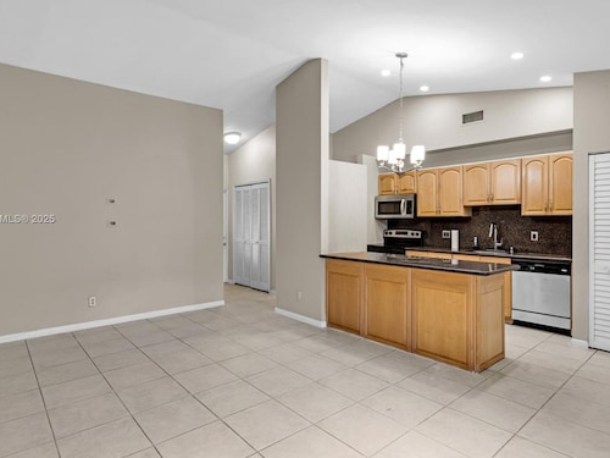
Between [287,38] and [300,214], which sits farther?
[300,214]

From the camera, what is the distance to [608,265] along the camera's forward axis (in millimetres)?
4192

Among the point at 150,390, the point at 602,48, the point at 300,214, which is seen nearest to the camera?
the point at 150,390

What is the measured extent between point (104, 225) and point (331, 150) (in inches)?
177

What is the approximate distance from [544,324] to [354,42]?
413 cm

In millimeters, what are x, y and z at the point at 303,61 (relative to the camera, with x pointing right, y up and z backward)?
(-31, 2258, -5165)

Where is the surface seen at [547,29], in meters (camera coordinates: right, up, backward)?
(2.19, 1.81, -3.56)

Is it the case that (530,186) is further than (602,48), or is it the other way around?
(530,186)

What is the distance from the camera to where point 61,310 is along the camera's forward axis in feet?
15.3

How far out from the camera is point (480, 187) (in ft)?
18.8

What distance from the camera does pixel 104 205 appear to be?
499cm

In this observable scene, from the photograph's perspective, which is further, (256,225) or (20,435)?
(256,225)

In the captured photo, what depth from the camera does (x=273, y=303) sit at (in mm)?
6402

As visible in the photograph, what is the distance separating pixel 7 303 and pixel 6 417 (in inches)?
82.0

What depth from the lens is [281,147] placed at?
5.76 m

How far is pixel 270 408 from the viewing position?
289 centimetres

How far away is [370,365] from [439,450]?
1.35 meters

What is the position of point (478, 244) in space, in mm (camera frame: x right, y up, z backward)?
(2657, -239, -6056)

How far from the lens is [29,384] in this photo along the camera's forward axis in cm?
323

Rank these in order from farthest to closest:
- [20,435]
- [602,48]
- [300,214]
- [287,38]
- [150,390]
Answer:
[300,214] → [287,38] → [602,48] → [150,390] → [20,435]

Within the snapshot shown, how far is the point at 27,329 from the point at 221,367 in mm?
2565

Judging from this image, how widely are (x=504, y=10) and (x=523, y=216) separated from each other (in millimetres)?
3164

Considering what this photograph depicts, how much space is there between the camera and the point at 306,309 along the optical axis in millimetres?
5350
